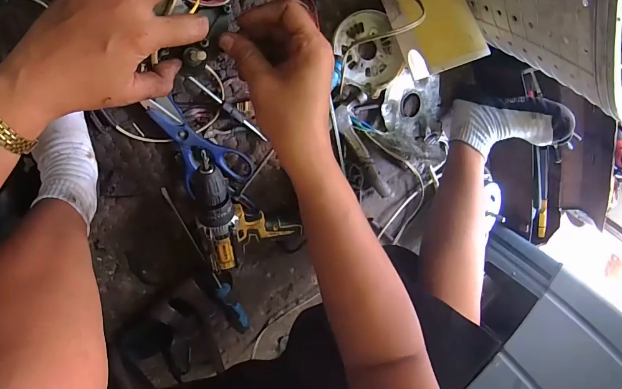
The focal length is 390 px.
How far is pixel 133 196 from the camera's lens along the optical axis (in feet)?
1.652

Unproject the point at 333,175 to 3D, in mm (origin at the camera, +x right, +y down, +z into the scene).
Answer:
(17, -14, 290)

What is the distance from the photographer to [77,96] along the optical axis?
0.202 meters

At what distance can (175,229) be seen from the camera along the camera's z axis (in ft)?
1.801

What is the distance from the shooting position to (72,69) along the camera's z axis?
0.622 feet

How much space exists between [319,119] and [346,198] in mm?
63

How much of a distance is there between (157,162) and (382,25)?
1.282 feet

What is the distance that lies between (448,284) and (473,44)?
0.312 m

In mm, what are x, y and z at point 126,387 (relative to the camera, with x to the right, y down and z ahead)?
(-120, 137, 221)

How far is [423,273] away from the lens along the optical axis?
516mm

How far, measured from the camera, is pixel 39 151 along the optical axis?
0.380 meters

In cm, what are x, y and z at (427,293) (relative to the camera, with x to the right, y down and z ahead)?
(15.9, 12.6, 48.5)

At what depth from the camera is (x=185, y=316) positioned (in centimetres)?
60.5

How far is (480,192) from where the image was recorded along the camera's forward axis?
0.574 meters

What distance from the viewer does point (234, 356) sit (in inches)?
29.02

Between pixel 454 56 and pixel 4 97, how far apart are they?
494 mm
